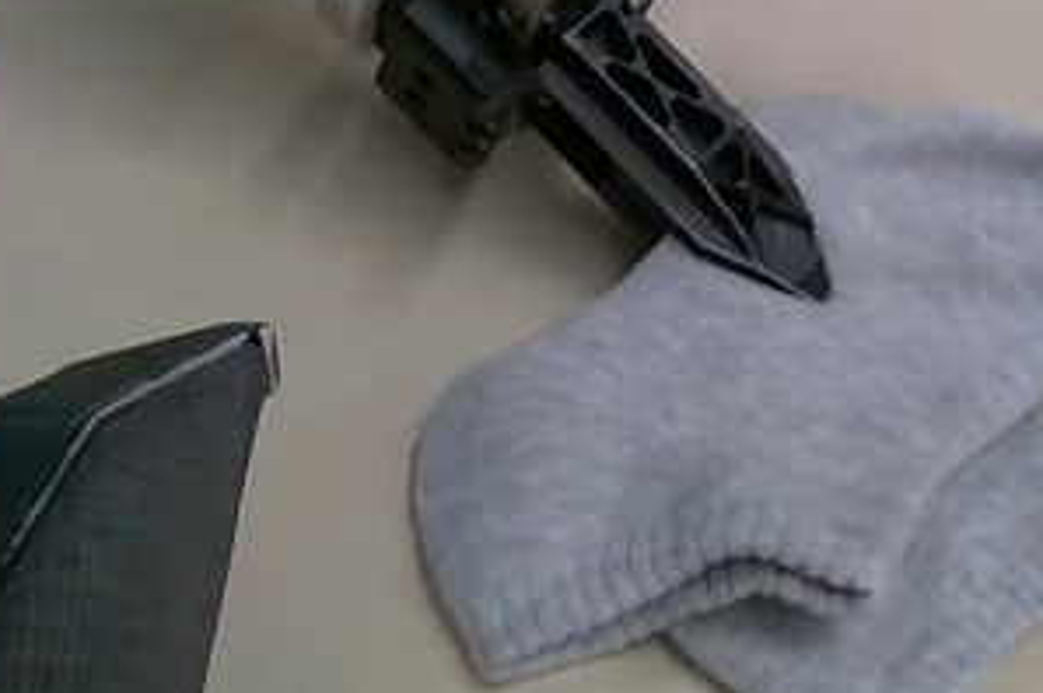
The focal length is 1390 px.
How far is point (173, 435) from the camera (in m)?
0.09
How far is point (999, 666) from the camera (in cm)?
22.9
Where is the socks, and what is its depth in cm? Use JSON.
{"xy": [750, 442], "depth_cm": 23.7}
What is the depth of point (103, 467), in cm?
7.5
